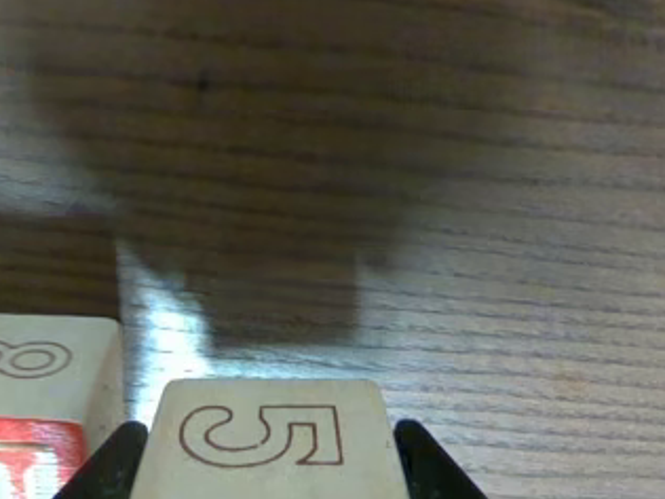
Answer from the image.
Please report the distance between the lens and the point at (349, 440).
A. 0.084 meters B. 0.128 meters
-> A
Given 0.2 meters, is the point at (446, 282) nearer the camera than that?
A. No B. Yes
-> B
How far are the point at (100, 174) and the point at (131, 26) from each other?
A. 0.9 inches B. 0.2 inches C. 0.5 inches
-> A
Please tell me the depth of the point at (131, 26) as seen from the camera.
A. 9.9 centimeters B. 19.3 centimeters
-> A
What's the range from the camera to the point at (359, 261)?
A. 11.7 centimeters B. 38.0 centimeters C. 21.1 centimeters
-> A
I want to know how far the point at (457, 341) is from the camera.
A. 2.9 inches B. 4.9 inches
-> B
